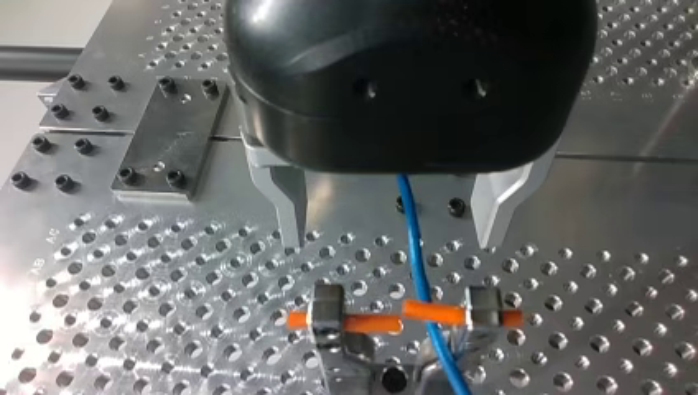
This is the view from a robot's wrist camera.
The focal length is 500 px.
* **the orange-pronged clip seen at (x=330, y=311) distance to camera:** 8 cm
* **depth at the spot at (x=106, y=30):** 40 cm
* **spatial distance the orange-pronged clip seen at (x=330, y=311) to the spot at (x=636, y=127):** 31 cm
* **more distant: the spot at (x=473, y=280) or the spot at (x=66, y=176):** The spot at (x=66, y=176)
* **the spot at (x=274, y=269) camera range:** 28 cm
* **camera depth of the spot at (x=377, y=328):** 9 cm
